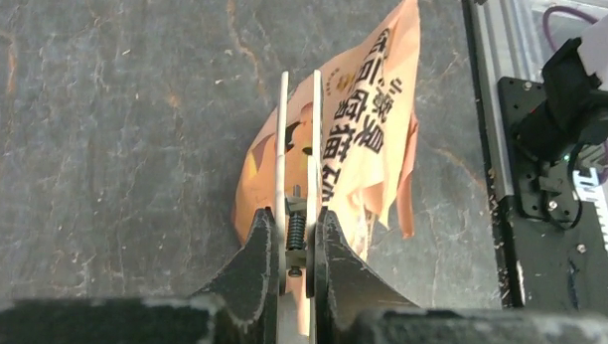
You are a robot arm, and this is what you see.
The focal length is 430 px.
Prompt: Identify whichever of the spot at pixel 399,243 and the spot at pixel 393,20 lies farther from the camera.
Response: spot at pixel 399,243

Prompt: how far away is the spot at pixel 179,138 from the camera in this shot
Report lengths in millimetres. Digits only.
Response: 460

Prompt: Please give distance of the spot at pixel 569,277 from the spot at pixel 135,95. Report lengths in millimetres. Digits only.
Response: 512

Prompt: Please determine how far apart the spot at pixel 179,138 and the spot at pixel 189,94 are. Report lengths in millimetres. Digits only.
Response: 59

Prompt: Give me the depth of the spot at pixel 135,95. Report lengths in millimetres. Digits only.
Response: 475

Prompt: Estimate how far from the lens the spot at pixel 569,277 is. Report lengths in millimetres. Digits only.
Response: 457

